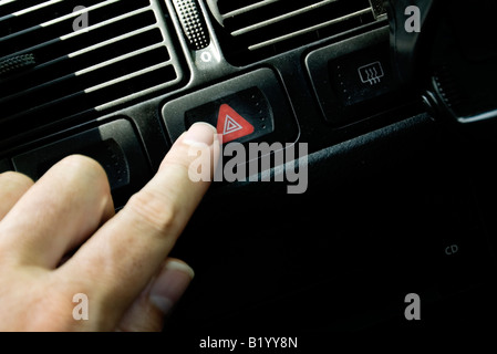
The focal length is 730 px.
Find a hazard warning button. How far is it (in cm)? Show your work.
Pixel: (236, 115)
Opposite edges: (185, 116), (272, 115)
Size in pixels = sqrt((272 - 185)^2 + (116 - 115)^2) = 87 px
True size ≈ 3.9 cm
Distance = focal length * true size / size in pixels = 730 * 3.9 / 87 = 32.7 cm
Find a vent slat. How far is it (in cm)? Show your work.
Pixel: (309, 29)
Opposite edges: (249, 49), (371, 10)
Size in pixels = sqrt((371 - 249)^2 + (49 - 10)^2) = 128 px
True size ≈ 5.6 cm
Distance = focal length * true size / size in pixels = 730 * 5.6 / 128 = 31.9 cm
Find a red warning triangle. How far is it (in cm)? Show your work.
Pixel: (231, 124)
Opposite edges: (219, 111), (245, 135)
Size in pixels = sqrt((245 - 219)^2 + (135 - 111)^2) = 35 px
True size ≈ 1.5 cm
Distance = focal length * true size / size in pixels = 730 * 1.5 / 35 = 31.3 cm
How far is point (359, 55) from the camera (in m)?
0.323
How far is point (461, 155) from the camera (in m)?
0.332
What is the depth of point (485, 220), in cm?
34.2
